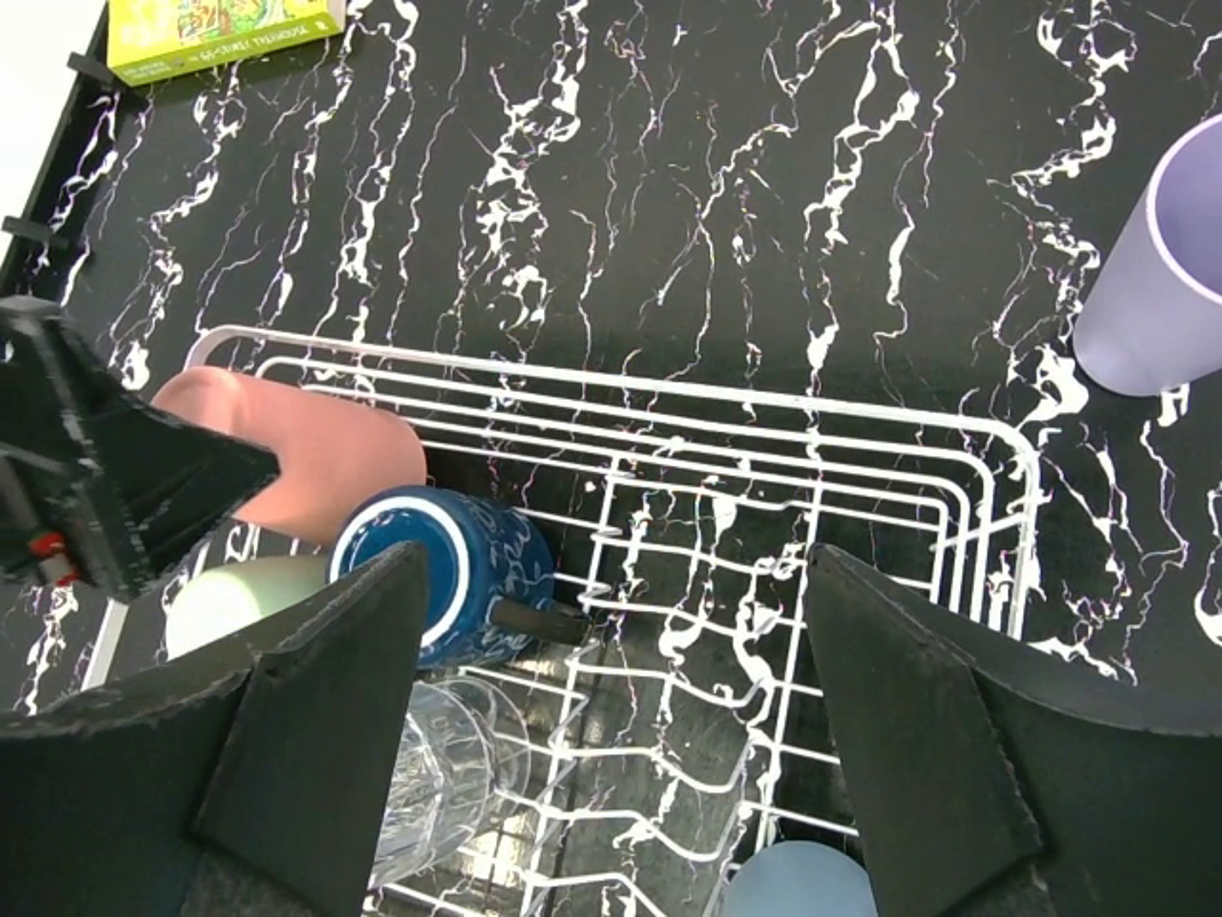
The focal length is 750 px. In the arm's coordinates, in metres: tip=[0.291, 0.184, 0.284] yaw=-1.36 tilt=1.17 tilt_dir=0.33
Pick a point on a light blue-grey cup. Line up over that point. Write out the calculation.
Light blue-grey cup: pixel (795, 877)
Spot straight below the gripper: (744, 637)
Offset right in the picture ~ 0.022 m
Offset up in the picture ~ -0.102 m
Picture right, in the arm's axes = (cos(yaw), sin(yaw)) = (cos(-1.36), sin(-1.36)) = (0.209, -0.978)
Picture up, in the arm's axes = (-sin(yaw), cos(yaw)) = (0.978, 0.209)
Move = offset right * picture right + offset up * picture up = 0.022 * (0.209, -0.978) + (-0.102) * (0.978, 0.209) = (-0.095, -0.043) m
Target = tip + move = (0.291, 0.184) + (-0.095, -0.043) = (0.196, 0.141) m
Distance to move = sqrt((-0.095)**2 + (-0.043)**2) = 0.104 m
Lined up before moving (within 0.02 m)? 0.104 >= 0.02, so no
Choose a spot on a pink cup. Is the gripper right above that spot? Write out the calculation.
Pink cup: pixel (346, 449)
Spot straight below the gripper: (744, 637)
Offset right in the picture ~ -0.182 m
Offset up in the picture ~ 0.089 m
Picture right, in the arm's axes = (cos(yaw), sin(yaw)) = (cos(-1.36), sin(-1.36)) = (0.209, -0.978)
Picture up, in the arm's axes = (-sin(yaw), cos(yaw)) = (0.978, 0.209)
Move = offset right * picture right + offset up * picture up = -0.182 * (0.209, -0.978) + 0.089 * (0.978, 0.209) = (0.049, 0.197) m
Target = tip + move = (0.291, 0.184) + (0.049, 0.197) = (0.340, 0.381) m
Distance to move = sqrt(0.049**2 + 0.197**2) = 0.203 m
Lined up (within 0.02 m)? 0.203 >= 0.02, so no
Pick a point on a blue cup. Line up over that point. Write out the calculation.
Blue cup: pixel (489, 558)
Spot straight below the gripper: (744, 637)
Offset right in the picture ~ -0.102 m
Offset up in the picture ~ 0.031 m
Picture right, in the arm's axes = (cos(yaw), sin(yaw)) = (cos(-1.36), sin(-1.36)) = (0.209, -0.978)
Picture up, in the arm's axes = (-sin(yaw), cos(yaw)) = (0.978, 0.209)
Move = offset right * picture right + offset up * picture up = -0.102 * (0.209, -0.978) + 0.031 * (0.978, 0.209) = (0.009, 0.106) m
Target = tip + move = (0.291, 0.184) + (0.009, 0.106) = (0.300, 0.290) m
Distance to move = sqrt(0.009**2 + 0.106**2) = 0.106 m
Lined up before moving (within 0.02 m)? 0.106 >= 0.02, so no
